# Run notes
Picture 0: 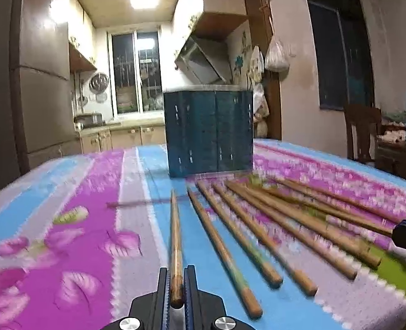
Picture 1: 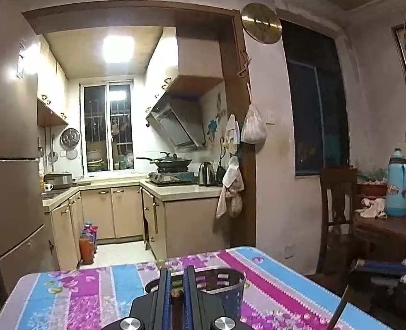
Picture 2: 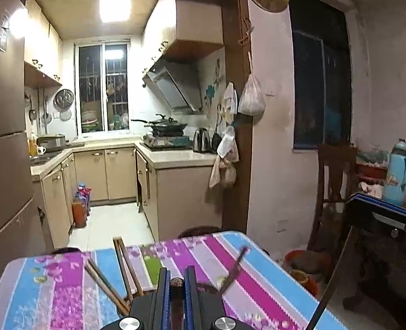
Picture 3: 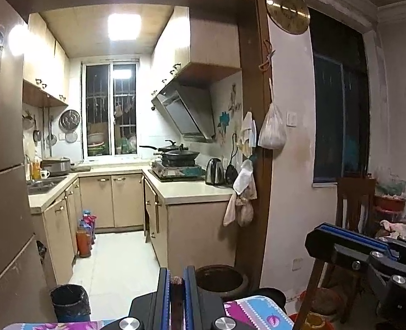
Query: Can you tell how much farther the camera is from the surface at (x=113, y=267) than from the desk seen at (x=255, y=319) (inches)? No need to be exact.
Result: 62
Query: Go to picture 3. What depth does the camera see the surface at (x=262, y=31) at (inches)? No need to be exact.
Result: 54
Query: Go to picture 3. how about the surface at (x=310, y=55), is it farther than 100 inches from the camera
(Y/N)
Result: N
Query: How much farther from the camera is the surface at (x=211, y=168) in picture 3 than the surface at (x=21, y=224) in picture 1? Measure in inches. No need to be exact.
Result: 46
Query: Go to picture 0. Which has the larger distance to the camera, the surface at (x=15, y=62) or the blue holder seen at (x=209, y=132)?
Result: surface at (x=15, y=62)
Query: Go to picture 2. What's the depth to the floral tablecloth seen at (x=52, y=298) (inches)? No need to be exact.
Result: 18
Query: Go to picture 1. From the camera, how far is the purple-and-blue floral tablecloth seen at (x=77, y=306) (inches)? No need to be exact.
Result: 18
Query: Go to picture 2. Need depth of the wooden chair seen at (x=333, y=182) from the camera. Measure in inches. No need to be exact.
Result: 75
